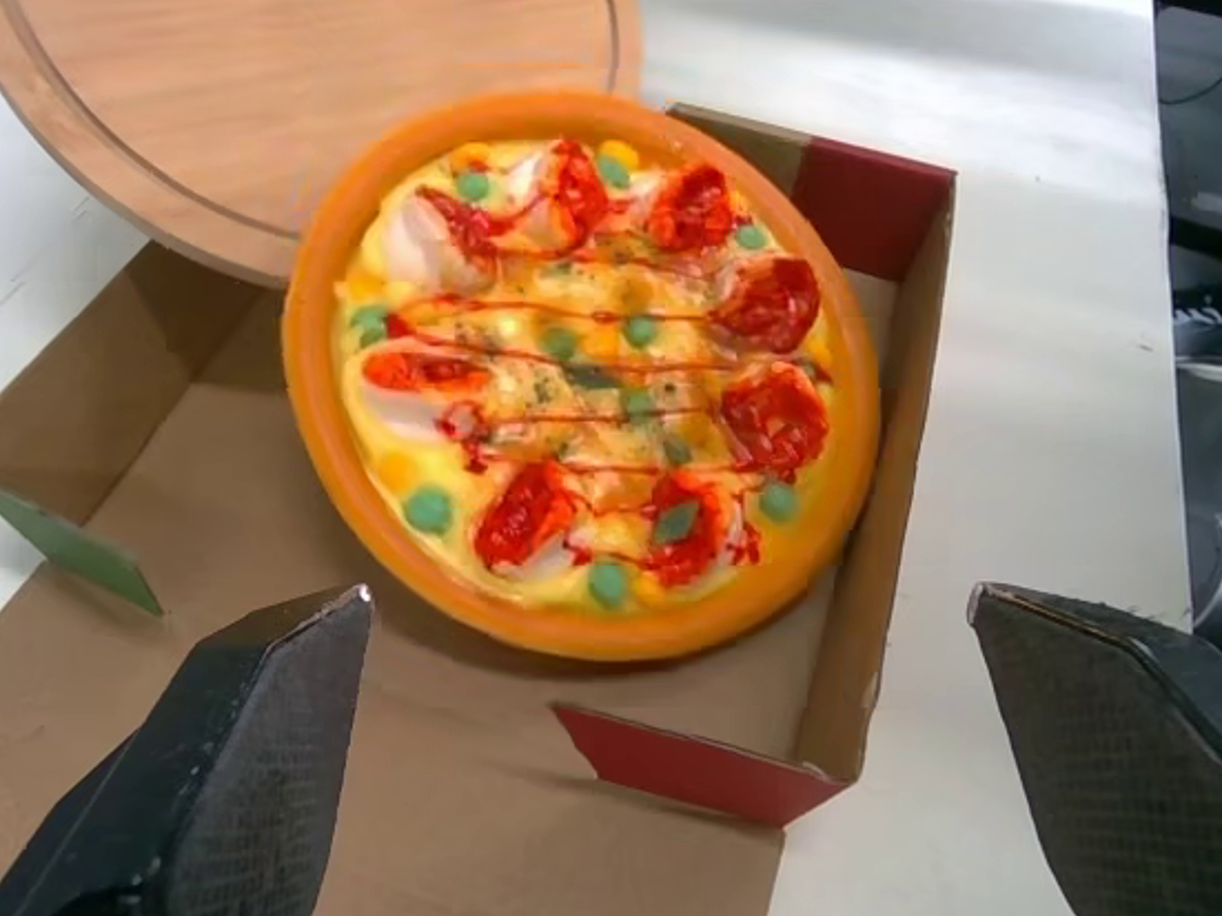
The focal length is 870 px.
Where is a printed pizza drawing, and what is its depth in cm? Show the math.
Location: (582, 347)
Edges: (340, 375), (830, 375)
Apparent size = 830 - 340 = 490 px
Real size ≈ 13.9 cm
Distance = focal length * real size / apparent size = 870 * 13.9 / 490 = 24.7 cm
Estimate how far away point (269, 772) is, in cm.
7.0
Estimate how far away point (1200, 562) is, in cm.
37.4
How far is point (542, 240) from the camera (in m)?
0.25
